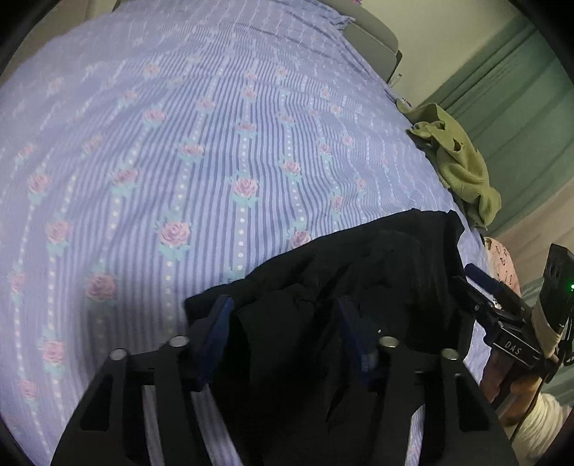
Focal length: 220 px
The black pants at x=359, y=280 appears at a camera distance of 17.9 cm.
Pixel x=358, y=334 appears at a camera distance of 7.9 cm.
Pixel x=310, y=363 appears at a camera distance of 12.1 cm.
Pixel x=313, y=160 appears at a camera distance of 24.5 cm.
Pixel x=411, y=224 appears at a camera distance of 27.9 cm.
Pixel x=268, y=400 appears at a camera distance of 10.9 cm.
